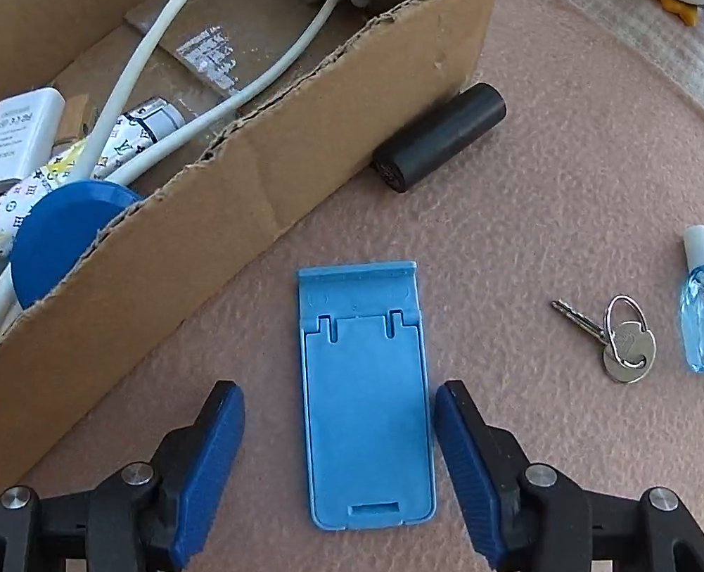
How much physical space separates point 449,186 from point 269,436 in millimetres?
101

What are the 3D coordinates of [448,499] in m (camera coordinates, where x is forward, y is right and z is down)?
(0.116, 0.029, 0.064)

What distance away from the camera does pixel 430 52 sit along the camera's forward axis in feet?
0.348

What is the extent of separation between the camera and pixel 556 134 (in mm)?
151

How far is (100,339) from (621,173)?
0.614 feet

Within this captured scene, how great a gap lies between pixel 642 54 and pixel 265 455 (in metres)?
0.254

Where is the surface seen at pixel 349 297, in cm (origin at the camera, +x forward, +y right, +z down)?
(13.0, -0.1, 0.4)

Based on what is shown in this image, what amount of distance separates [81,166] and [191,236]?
54mm

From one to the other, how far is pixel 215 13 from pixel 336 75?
12.9 centimetres

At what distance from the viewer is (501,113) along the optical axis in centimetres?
14.2

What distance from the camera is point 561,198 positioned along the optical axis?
143 millimetres

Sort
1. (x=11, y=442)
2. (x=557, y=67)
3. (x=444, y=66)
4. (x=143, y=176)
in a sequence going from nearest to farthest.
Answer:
(x=11, y=442) < (x=444, y=66) < (x=143, y=176) < (x=557, y=67)

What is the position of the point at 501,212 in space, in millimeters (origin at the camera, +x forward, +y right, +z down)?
(142, 51, -25)

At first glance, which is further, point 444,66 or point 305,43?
point 305,43

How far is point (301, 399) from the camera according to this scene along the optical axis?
12.5 cm

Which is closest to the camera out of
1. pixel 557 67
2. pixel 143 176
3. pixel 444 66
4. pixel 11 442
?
pixel 11 442

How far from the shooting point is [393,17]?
8.1 centimetres

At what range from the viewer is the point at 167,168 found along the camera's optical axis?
14.3 cm

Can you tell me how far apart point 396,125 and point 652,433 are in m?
0.137

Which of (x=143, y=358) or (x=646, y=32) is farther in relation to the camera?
(x=646, y=32)

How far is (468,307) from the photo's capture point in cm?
13.3

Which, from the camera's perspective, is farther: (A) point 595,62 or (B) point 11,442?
(A) point 595,62

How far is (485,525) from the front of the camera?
0.237 ft
